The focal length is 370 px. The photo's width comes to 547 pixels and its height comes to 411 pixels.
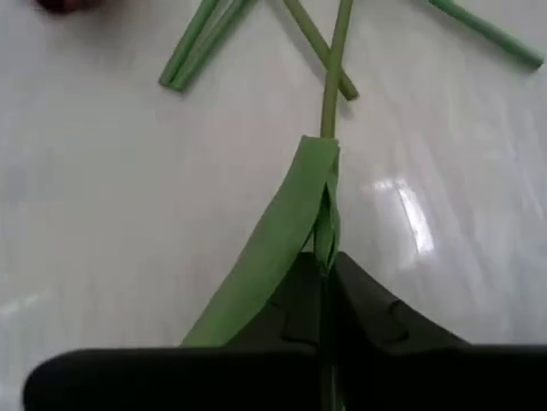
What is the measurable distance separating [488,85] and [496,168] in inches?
1.19

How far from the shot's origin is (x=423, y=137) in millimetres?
124

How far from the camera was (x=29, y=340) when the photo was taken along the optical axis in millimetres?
130

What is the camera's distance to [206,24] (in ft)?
0.483

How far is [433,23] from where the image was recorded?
13.2 cm

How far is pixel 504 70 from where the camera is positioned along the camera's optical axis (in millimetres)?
124

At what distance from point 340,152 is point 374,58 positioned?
0.130 feet

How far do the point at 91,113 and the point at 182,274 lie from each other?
7.5cm

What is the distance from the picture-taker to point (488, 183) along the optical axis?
0.117m

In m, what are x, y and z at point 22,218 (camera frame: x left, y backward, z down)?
(0.094, -0.141, 0.005)

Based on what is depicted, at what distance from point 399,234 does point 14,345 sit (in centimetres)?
13.7

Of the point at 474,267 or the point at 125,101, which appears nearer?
the point at 474,267

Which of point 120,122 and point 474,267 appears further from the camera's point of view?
point 120,122

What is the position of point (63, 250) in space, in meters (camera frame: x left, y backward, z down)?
(0.076, -0.135, 0.016)

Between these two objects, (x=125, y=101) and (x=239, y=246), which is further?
(x=125, y=101)

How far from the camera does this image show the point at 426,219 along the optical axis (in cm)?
11.7

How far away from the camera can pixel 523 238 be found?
0.366ft
